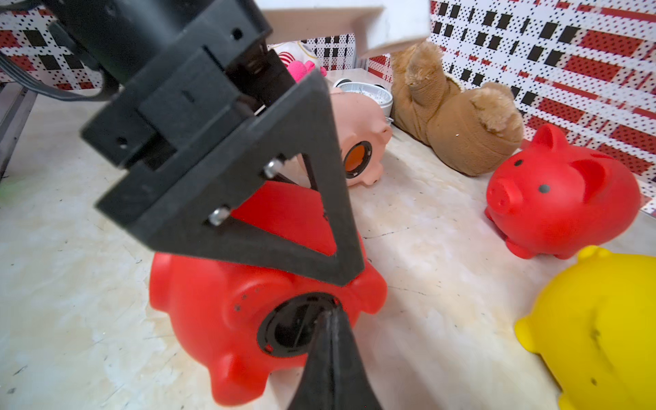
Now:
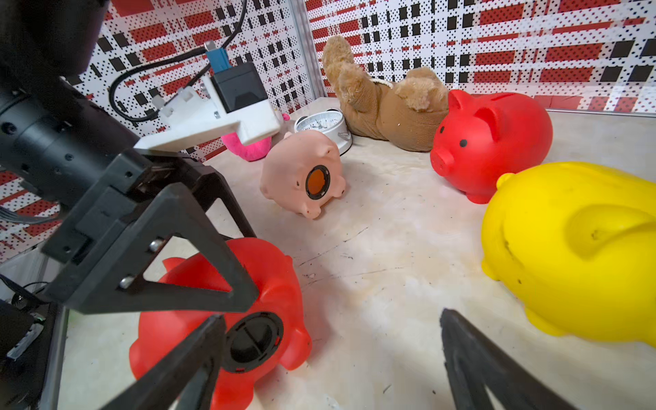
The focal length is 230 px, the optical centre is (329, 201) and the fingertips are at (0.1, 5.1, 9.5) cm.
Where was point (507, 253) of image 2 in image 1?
[592, 345]
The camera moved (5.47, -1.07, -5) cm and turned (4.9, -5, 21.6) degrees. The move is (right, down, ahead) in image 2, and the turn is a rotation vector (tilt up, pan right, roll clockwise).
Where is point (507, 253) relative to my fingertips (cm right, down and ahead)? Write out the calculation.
Match in image 1: (592, 345)
Lens distortion: small
With the camera's turn undone = (592, 345) rotated by (-4.9, 5, -21.6) degrees = (704, 261)
Parallax in x = 704 - 507 = 197 px
Pixels from centre = 704 - 329 = 375 px
Depth = (focal length * move right - pixels from centre * move ahead) / parallax = (230 * 5.47 - 375 * (-5)) / 197 = (1258.1 - (-1875)) / 197 = 3133.1 / 197 = 15.9 cm
Right of the camera ≈ 12.3 cm
Down from the camera ≈ 3.4 cm
From the fingertips = (right, down, depth) - fingertips = (12.3, 3.4, 15.9) - (0.1, 5.1, 9.5) = (12.2, -1.7, 6.4) cm
Between the fingers? no
